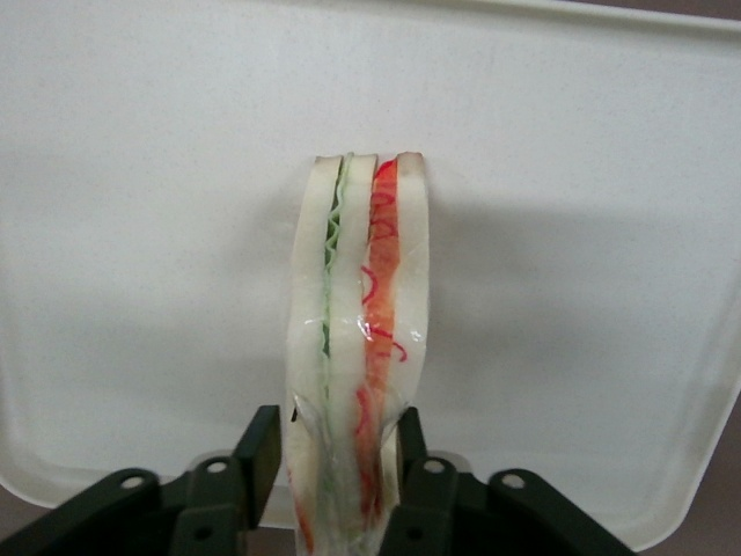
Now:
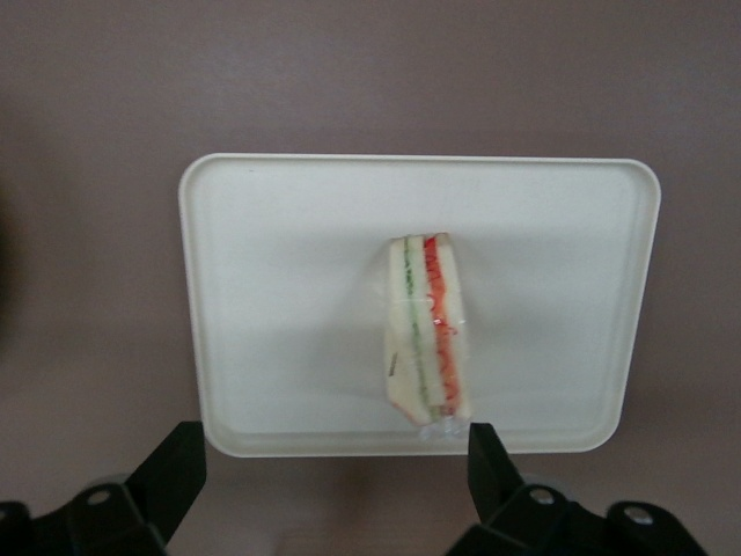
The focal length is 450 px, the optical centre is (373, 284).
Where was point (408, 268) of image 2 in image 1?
[334, 213]
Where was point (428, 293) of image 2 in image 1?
[365, 266]
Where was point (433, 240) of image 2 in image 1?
[393, 165]
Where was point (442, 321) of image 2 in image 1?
[382, 327]
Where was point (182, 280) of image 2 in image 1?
out of view
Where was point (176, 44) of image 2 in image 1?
out of view
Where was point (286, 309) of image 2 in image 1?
[124, 271]
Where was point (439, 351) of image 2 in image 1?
[361, 391]
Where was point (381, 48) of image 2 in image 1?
out of view
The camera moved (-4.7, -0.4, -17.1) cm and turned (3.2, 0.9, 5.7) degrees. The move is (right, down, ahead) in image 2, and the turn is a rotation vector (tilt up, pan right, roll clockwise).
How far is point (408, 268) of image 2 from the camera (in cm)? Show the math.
In image 1: (334, 213)
Lens distortion: small
Corrected for the turn = (334, 213) rotated by (-3.2, -0.9, -5.7) degrees = (322, 243)
Parallax in x = 322 - 408 = -86 px
Pixels from centre = 322 - 373 = -51 px
Depth = (focal length * move right - pixels from centre * move ahead) / parallax = (450 * (-4.7) - (-51) * (-17.1)) / (-86) = (-2115 - 872.1) / (-86) = -2987.1 / (-86) = 34.7 cm
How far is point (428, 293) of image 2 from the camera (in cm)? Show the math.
In image 1: (365, 266)
Lens distortion: small
Corrected for the turn = (365, 266) rotated by (-3.2, -0.9, -5.7) degrees = (357, 292)
Parallax in x = 357 - 428 = -71 px
Pixels from centre = 357 - 373 = -16 px
Depth = (focal length * move right - pixels from centre * move ahead) / parallax = (450 * (-4.7) - (-16) * (-17.1)) / (-71) = (-2115 - 273.6) / (-71) = -2388.6 / (-71) = 33.6 cm
